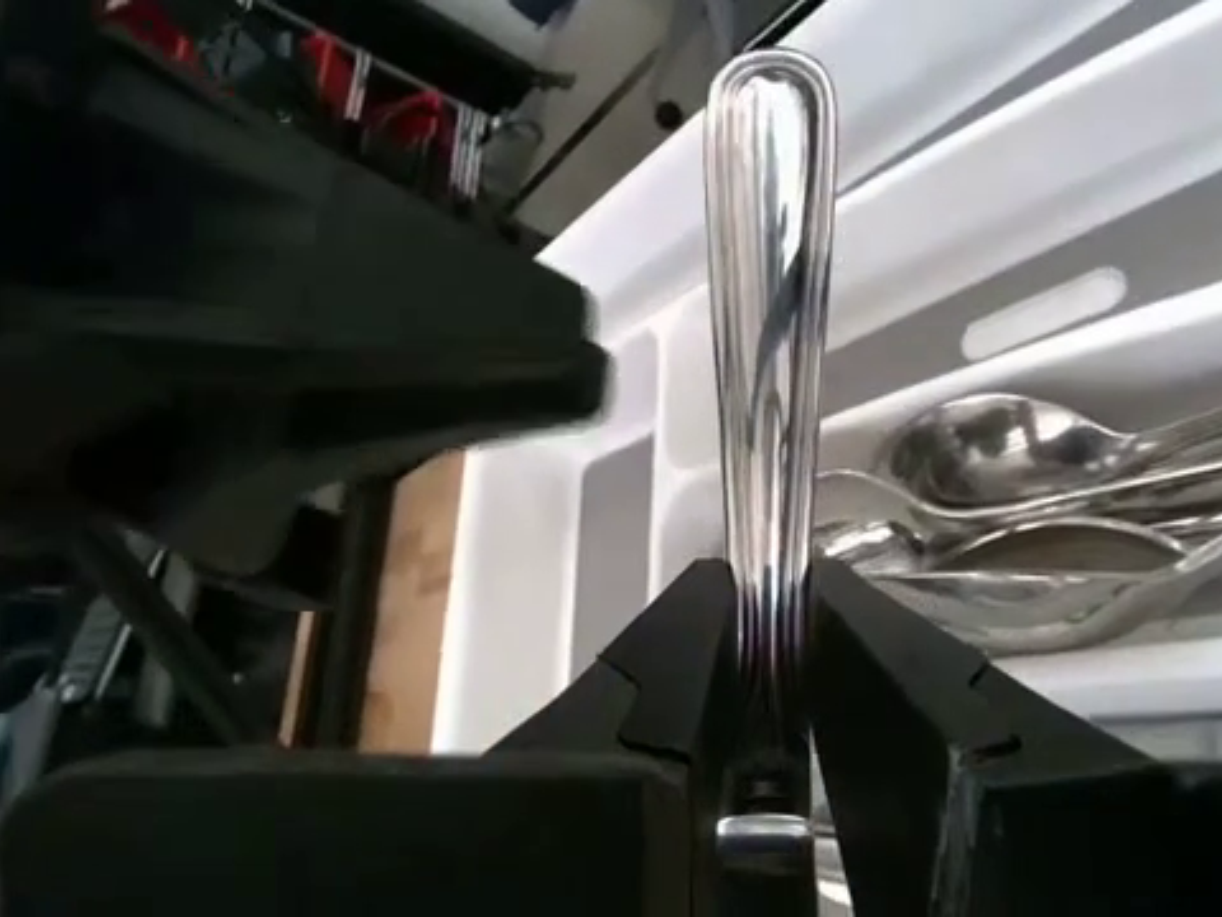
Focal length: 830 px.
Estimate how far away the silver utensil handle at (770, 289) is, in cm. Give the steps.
Physical size ≈ 8.1 cm
Opposite edges: (770, 49), (770, 727)
Size in the image = 727 - 49 = 678 px
Depth = focal length * physical size / size in the image = 830 * 8.1 / 678 = 9.9 cm
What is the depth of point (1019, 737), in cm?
6.3
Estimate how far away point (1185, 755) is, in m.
0.153
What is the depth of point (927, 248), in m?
0.220
